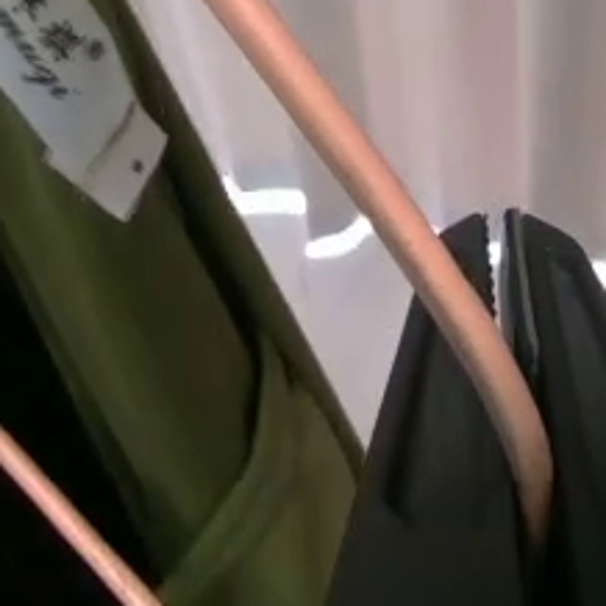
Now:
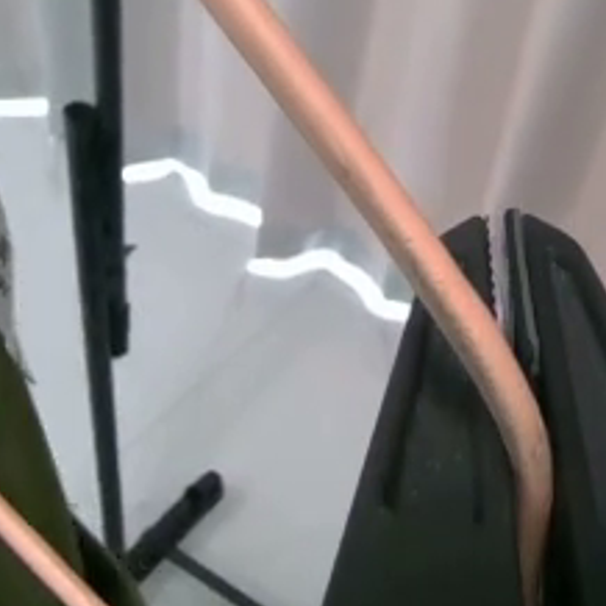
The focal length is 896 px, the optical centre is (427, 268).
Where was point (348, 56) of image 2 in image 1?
[340, 15]
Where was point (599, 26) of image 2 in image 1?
out of view
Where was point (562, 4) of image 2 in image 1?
out of view
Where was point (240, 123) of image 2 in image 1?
[253, 114]
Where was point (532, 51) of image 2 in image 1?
out of view
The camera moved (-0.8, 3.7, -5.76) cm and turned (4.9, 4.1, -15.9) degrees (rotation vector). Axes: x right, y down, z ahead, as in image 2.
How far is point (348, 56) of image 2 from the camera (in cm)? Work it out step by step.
Same point in image 1: (340, 15)
Lens distortion: small
Corrected for the turn = (340, 15) rotated by (-4.9, -4.1, 15.9) degrees = (340, 71)
Disparity in y = 71 - 56 = 15 px
Pixels from centre = 71 - 268 = -197 px
Depth = (focal length * move down - pixels from centre * move ahead) / disparity = (896 * 3.7 - (-197) * (-5.76)) / 15 = (3315.2 - 1134.72) / 15 = 2180.48 / 15 = 145.4 cm
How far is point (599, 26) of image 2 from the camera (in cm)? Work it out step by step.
Same point in image 1: out of view, so can't triangulate
Depth by eye: about 121.2 cm
